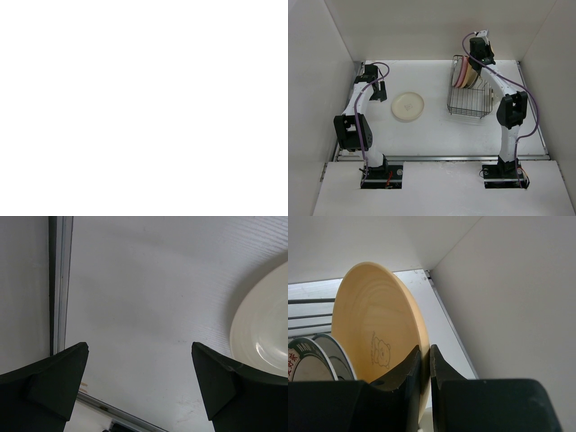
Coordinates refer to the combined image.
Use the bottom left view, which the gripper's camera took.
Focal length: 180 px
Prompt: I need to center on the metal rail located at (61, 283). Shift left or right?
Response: left

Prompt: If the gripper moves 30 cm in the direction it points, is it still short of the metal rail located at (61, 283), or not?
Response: no

